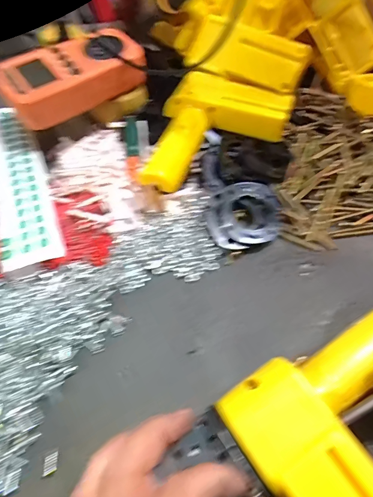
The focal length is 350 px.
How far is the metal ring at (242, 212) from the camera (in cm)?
30.4
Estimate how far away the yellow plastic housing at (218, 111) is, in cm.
32.4
